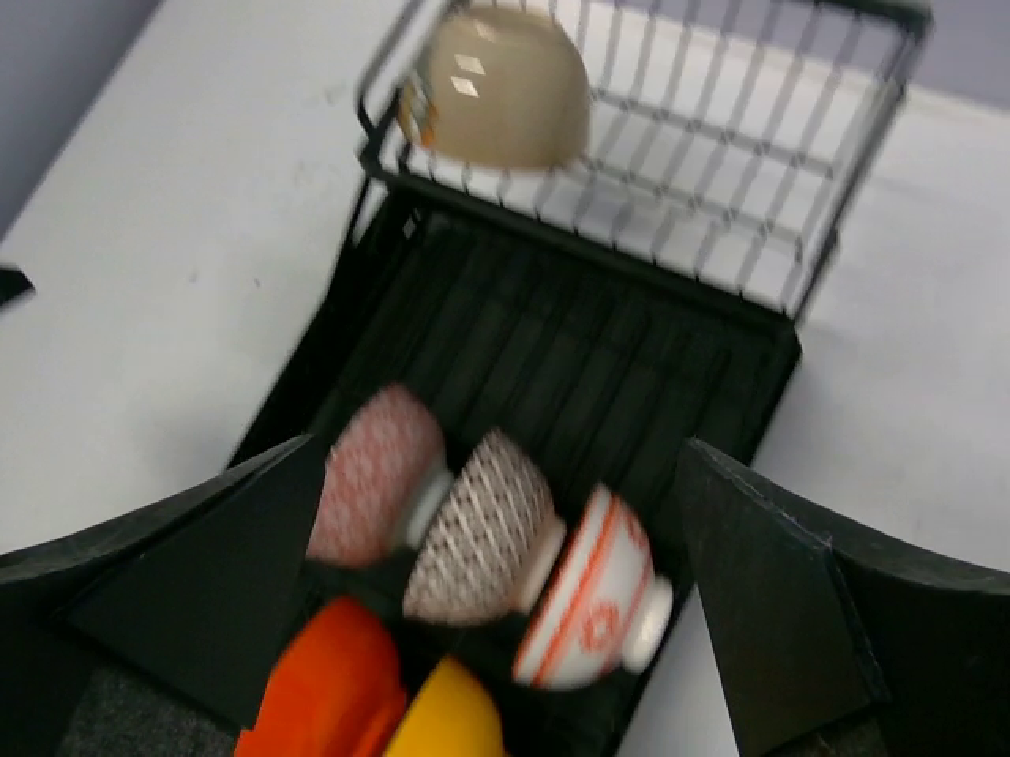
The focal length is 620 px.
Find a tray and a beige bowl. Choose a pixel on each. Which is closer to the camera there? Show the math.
Tray: pixel (605, 358), depth: about 45.0 cm
Beige bowl: pixel (496, 93), depth: about 31.5 cm
Compare the depths: 31.5 < 45.0
Closer: beige bowl
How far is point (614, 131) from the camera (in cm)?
53.4
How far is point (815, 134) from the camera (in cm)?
50.2
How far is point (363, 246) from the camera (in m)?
0.42
